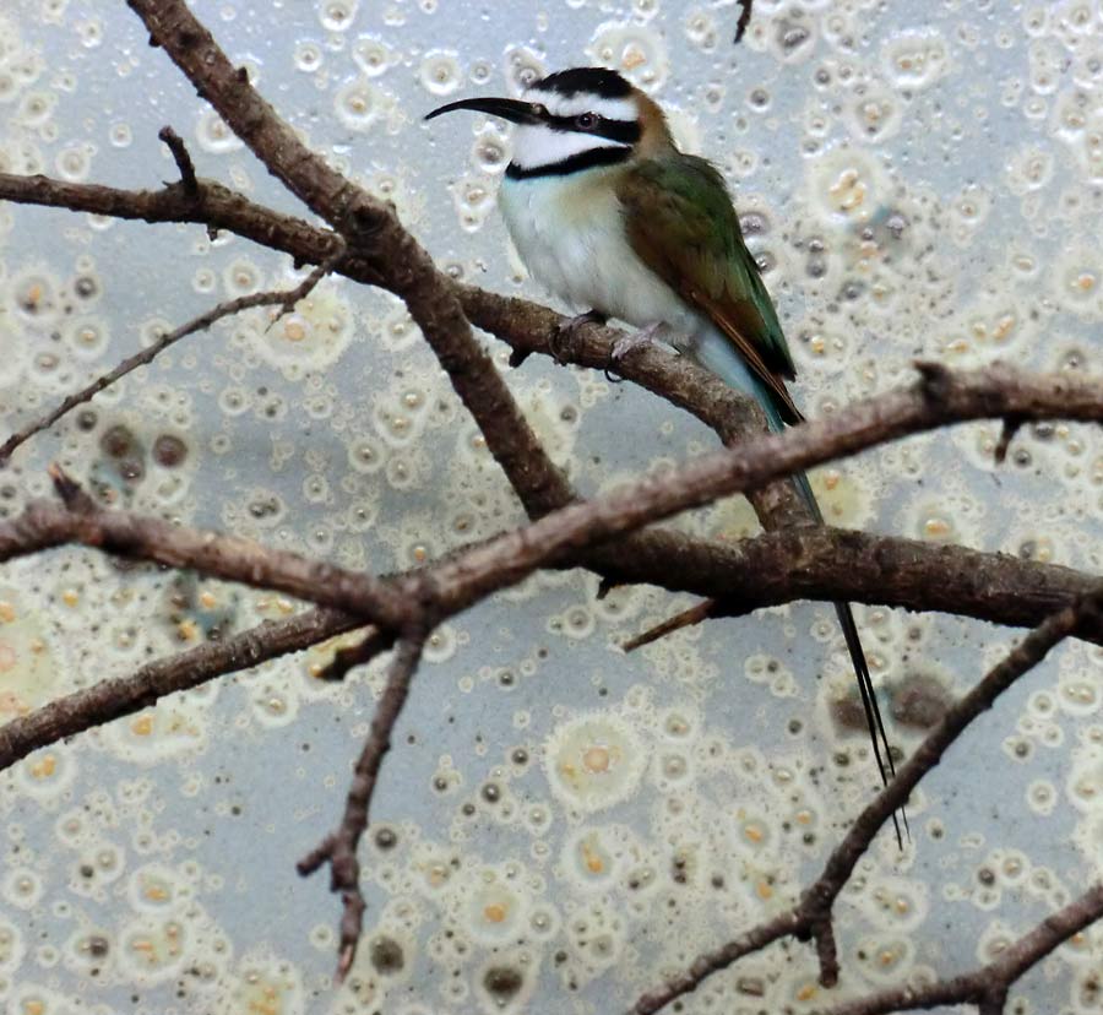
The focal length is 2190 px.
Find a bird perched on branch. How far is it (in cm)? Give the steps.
Location: (646, 251)
Opposite edges: (542, 80), (897, 834)
Size in pixels = √((897 − 542)² + (834 − 80)²) = 833 px
True size ≈ 24.0 cm
Distance = focal length × true size / size in pixels = 2190 × 24.0 / 833 = 63.1 cm
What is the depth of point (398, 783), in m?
0.644
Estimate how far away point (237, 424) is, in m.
0.654
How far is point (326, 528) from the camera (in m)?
0.652
